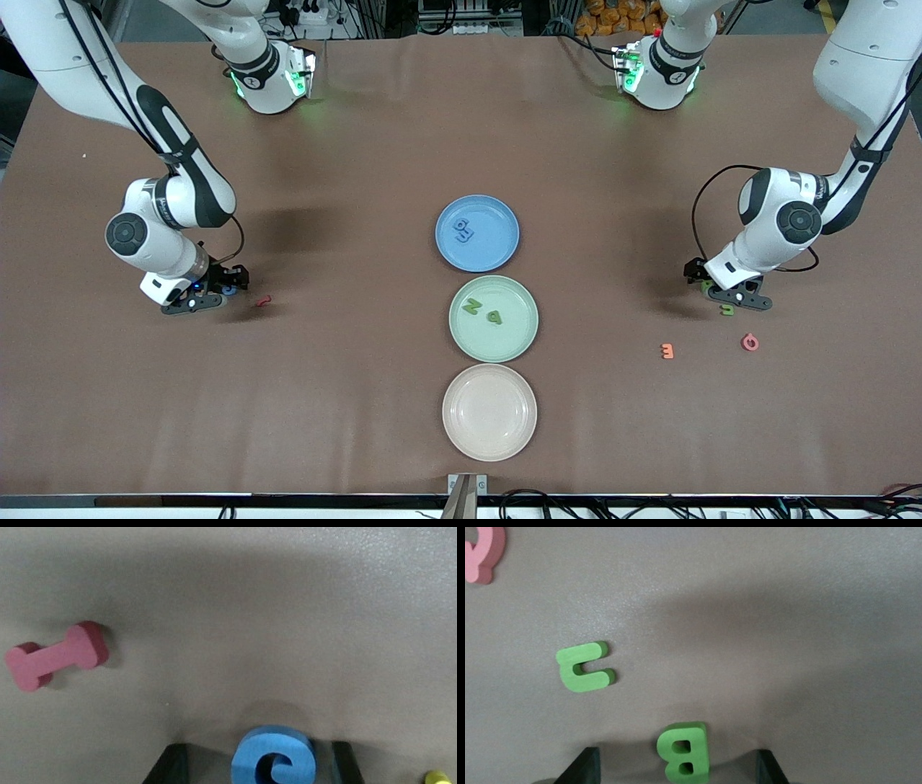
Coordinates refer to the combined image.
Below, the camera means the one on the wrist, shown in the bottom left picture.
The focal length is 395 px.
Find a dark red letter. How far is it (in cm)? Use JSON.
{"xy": [56, 655], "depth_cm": 13.8}
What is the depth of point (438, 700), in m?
0.145
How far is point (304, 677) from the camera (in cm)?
14.4
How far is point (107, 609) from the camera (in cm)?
14.1
